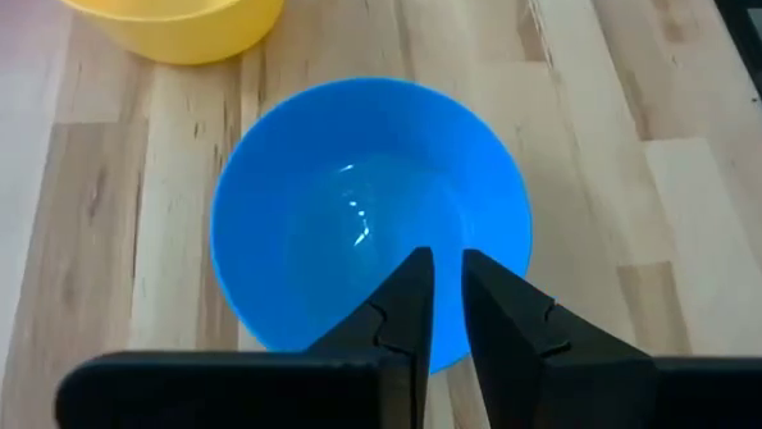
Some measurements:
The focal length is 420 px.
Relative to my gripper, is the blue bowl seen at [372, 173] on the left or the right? Left, I think.
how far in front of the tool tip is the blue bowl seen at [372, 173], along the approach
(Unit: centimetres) 10.7 centimetres.
